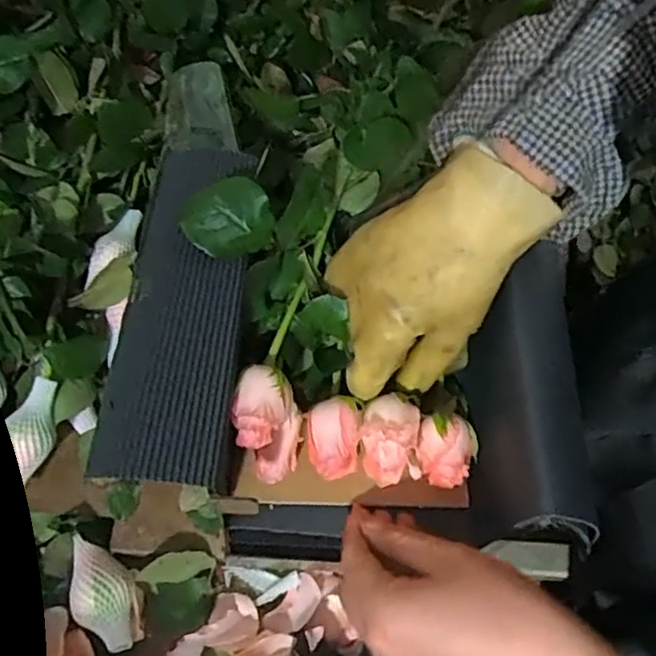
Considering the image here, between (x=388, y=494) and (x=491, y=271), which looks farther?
(x=388, y=494)

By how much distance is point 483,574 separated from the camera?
0.921 ft

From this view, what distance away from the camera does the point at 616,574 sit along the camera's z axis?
13.92 inches

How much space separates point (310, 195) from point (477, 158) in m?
0.10

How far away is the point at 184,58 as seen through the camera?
1.918ft

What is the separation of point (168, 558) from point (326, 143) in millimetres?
328

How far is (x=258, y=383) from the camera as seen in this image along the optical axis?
331mm

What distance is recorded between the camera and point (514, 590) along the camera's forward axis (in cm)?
27.2

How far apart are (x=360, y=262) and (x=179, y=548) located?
23.3 cm

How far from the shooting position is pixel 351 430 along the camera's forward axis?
0.35 metres

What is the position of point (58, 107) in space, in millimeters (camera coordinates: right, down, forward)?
(-235, -192, 539)

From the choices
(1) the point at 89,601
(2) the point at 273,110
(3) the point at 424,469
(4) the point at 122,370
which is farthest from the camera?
(2) the point at 273,110

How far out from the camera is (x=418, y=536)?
0.32m

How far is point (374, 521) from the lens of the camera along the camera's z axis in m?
0.34

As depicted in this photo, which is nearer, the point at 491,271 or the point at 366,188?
the point at 491,271

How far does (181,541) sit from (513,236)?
293 mm

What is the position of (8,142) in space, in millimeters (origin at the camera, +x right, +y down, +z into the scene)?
(-252, -147, 488)

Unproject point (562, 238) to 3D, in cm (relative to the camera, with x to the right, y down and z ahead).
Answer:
(13.2, -5.0, 34.8)

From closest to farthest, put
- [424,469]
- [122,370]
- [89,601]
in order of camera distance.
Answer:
[122,370]
[424,469]
[89,601]

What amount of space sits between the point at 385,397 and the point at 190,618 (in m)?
0.21

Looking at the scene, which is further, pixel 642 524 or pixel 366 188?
pixel 366 188

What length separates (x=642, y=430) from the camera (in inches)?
13.31

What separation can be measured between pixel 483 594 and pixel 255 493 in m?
0.14
